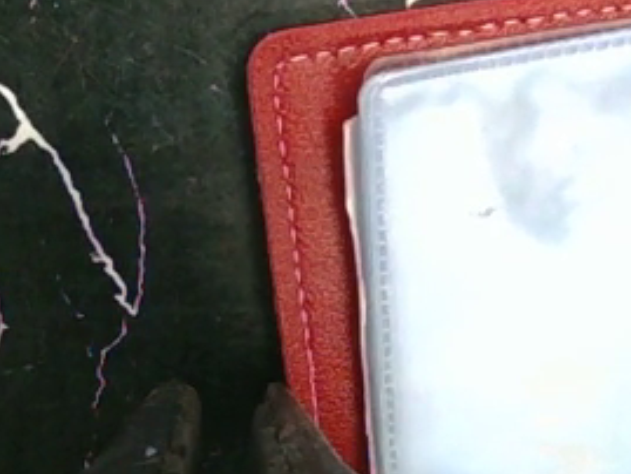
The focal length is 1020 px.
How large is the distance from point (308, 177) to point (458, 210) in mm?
20

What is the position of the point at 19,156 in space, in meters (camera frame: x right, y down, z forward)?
(-0.038, -0.010, 0.129)

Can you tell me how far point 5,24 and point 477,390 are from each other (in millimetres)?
79

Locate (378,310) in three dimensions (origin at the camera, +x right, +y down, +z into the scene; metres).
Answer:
(0.008, 0.010, 0.139)

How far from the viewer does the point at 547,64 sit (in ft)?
0.423

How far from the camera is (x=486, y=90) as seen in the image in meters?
0.129

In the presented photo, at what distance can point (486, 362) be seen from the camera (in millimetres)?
141

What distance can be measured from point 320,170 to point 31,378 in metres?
0.051

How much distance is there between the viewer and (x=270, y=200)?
0.442ft

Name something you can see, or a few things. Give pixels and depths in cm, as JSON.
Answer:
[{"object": "open card holder", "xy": [308, 179], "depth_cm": 13.4}]

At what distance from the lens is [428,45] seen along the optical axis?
129mm

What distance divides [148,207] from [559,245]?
2.14 inches

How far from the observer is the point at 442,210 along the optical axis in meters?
0.134

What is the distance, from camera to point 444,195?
13.3cm

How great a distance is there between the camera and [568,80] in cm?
13.0
